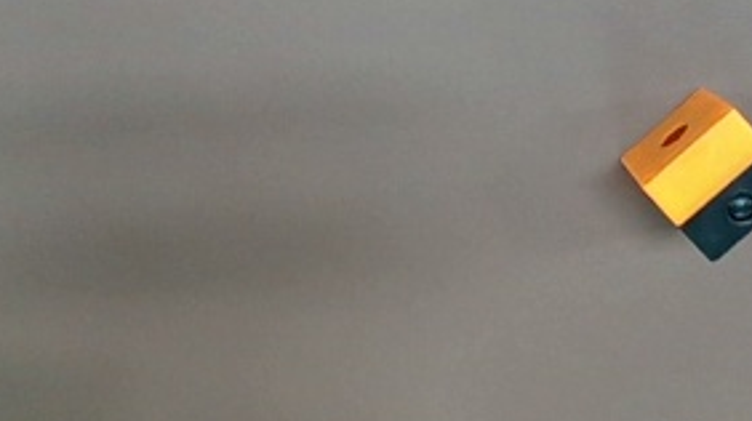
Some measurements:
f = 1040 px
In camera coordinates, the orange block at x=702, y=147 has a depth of 60.8 cm.
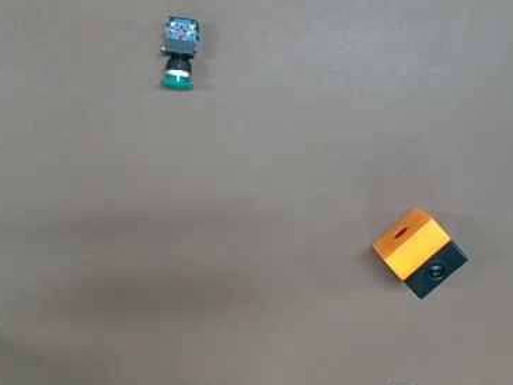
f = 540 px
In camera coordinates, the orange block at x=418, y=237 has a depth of 60.7 cm.
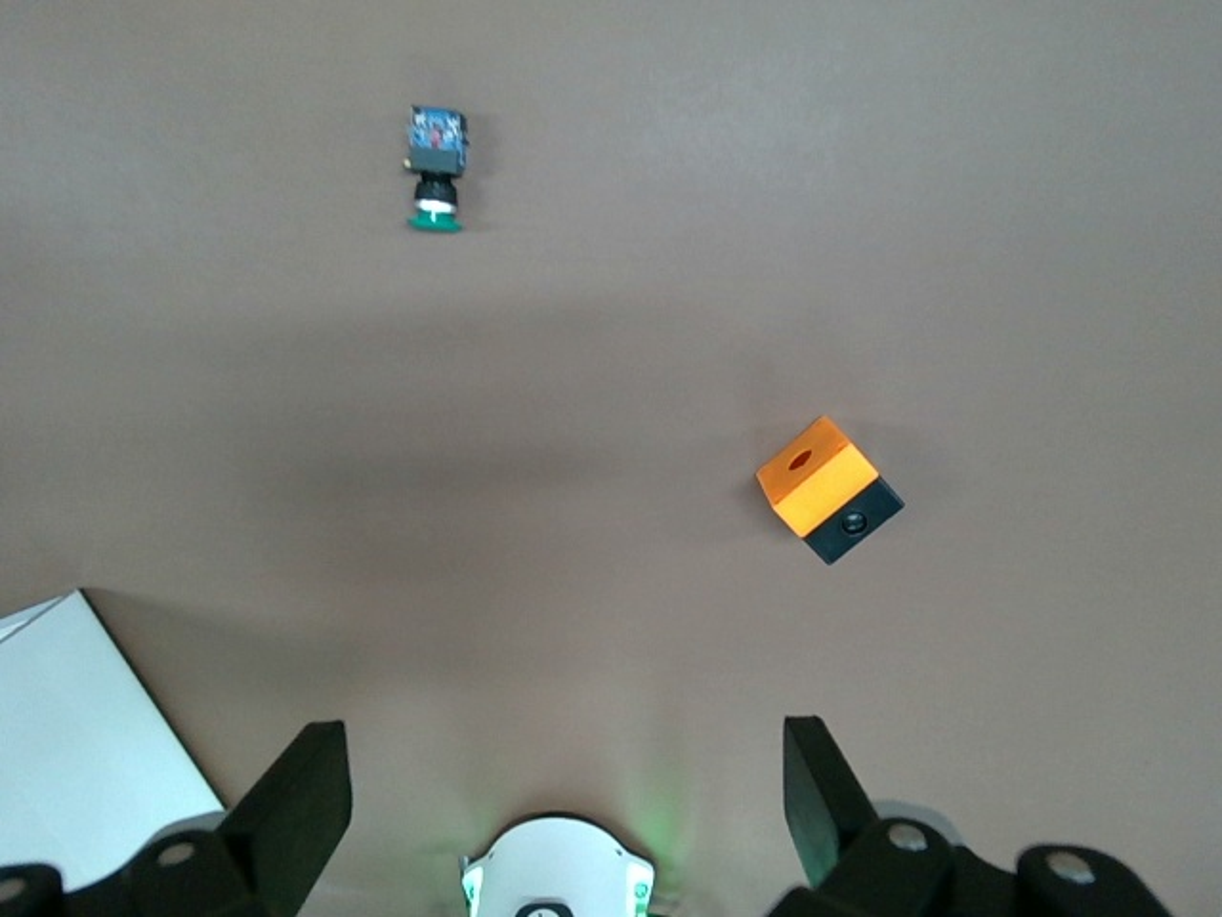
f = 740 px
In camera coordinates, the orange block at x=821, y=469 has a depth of 52.2 cm.
